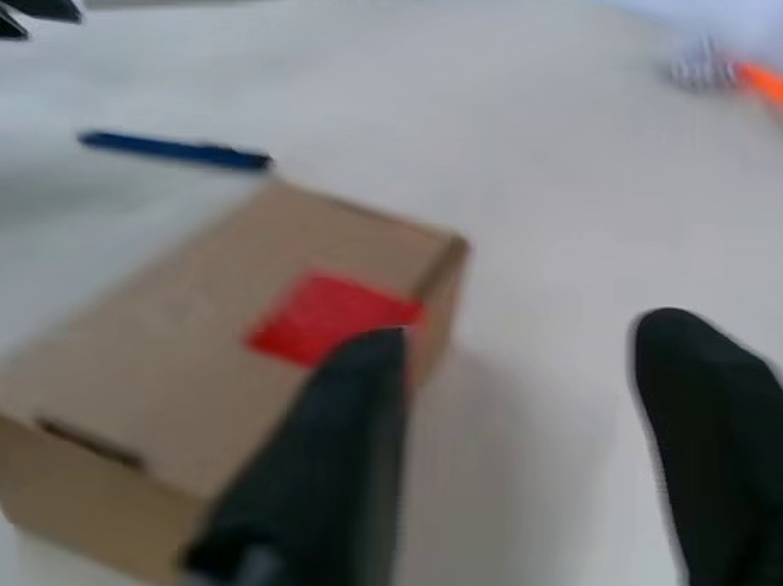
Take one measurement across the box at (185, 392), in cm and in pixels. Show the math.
Physical size ≈ 14.8 cm
Opposite edges: (22, 525), (397, 220)
Apparent size = √((397 - 22)² + (525 - 220)²) = 483 px
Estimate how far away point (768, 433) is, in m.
0.066
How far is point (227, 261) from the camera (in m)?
0.220
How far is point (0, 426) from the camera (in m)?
0.160
